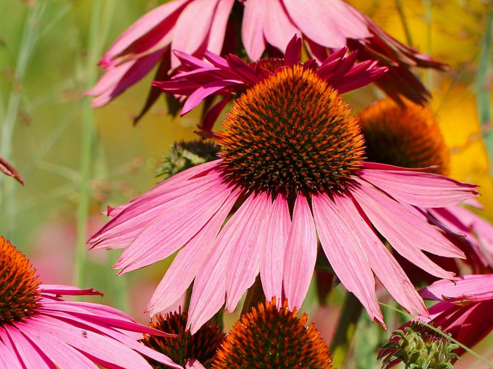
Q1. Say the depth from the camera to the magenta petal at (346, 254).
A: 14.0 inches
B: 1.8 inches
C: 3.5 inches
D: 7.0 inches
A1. A

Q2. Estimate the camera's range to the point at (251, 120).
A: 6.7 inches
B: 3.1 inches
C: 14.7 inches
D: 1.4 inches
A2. C

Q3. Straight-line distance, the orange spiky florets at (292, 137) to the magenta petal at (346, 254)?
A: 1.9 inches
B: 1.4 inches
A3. B

